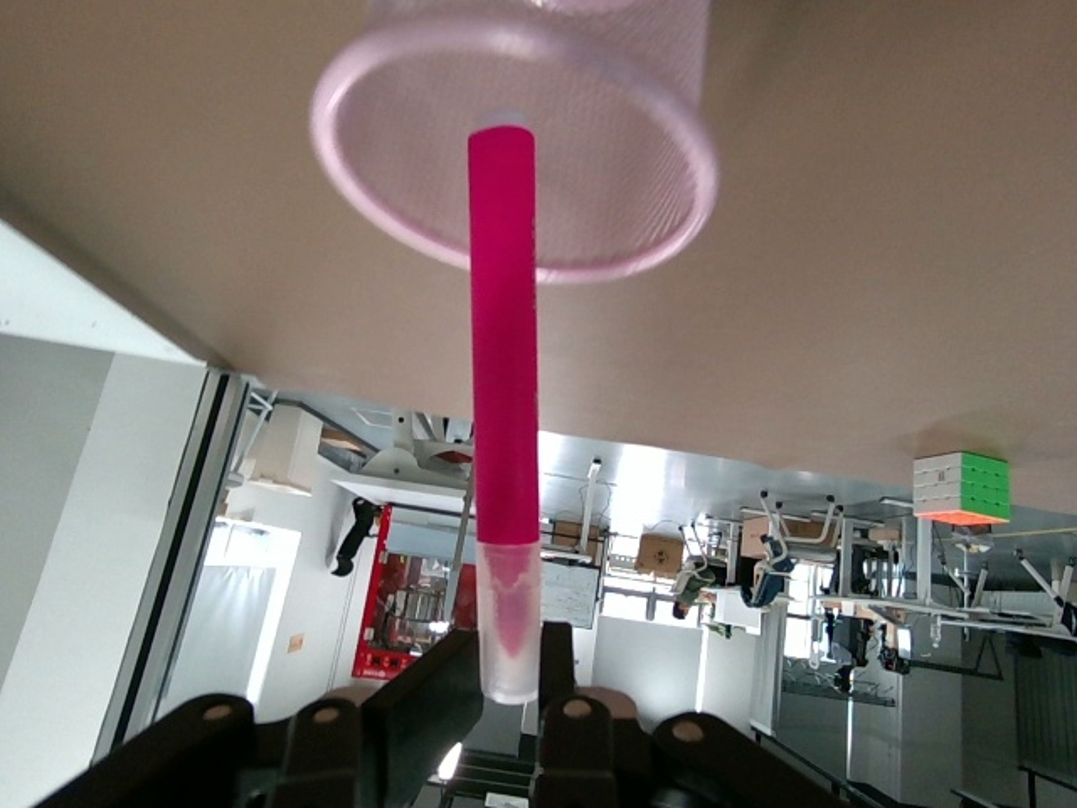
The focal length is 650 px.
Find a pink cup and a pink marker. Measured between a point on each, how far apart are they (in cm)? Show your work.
Pink cup: pixel (520, 152), depth ≈ 13.6 cm
Pink marker: pixel (504, 379), depth ≈ 13.5 cm
Difference in the image plane ≈ 4.8 cm
Depth difference = 13.6 - 13.5 = 0.1 cm
Straight-line distance = √(difference in the image plane² + depth difference²) = √(4.8² + 0.1²) = 4.8 cm
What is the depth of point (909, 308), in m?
0.363
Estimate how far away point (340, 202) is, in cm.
34.1
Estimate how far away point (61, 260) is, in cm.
47.7
